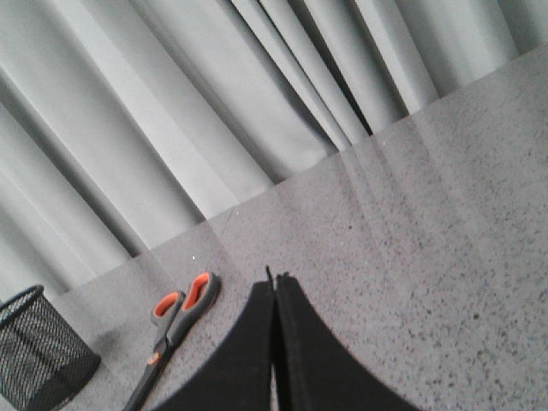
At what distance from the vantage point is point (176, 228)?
724mm

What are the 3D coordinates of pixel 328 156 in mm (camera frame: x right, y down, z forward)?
(83, -65, 679)

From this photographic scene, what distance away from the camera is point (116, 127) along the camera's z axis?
26.61 inches

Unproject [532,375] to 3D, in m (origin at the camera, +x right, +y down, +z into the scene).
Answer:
(0.107, 0.075, 0.178)

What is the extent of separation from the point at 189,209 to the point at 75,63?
11.22 inches

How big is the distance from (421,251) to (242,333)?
239 millimetres

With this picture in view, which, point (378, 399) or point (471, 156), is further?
point (471, 156)

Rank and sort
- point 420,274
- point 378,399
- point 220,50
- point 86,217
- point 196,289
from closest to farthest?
point 378,399 → point 420,274 → point 196,289 → point 220,50 → point 86,217

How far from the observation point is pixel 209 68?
642mm

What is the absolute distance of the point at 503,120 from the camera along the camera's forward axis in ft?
1.363

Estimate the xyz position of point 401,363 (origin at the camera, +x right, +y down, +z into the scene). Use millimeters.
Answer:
(65, 87, 220)

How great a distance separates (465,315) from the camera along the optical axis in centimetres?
22.5

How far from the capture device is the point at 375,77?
24.09 inches

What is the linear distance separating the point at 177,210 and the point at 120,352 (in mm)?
326

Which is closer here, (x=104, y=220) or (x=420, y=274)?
(x=420, y=274)

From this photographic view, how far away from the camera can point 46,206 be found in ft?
2.291

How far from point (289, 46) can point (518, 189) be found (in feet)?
1.275

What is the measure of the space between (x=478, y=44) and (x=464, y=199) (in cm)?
35.6

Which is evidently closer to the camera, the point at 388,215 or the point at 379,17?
the point at 388,215

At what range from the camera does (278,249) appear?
432 millimetres

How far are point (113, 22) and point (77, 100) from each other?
0.140 meters

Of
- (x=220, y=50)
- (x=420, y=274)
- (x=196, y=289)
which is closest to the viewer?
(x=420, y=274)

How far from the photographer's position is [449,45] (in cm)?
59.3
